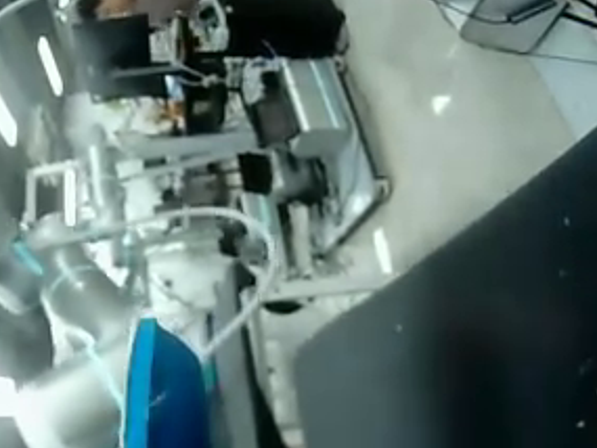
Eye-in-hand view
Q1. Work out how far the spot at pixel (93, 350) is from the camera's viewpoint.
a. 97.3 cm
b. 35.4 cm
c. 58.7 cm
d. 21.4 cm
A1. b

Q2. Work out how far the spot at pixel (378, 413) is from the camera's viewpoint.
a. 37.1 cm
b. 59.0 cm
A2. a

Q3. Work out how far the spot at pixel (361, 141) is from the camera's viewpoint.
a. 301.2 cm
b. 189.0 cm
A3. b

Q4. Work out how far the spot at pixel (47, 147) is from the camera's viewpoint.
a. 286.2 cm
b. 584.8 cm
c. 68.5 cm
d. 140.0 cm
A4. b

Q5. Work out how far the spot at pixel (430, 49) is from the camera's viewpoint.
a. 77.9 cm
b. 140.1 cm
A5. b

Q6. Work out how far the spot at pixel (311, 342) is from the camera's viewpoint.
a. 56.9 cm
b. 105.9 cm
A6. a

